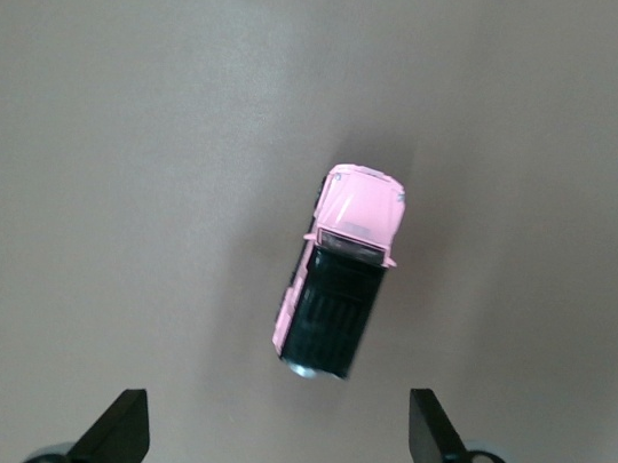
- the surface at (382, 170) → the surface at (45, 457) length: 24.0 centimeters
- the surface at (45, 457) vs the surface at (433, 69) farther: the surface at (433, 69)
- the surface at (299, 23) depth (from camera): 28.2 centimeters
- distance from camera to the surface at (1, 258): 29.2 centimeters
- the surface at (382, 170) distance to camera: 29.7 centimeters
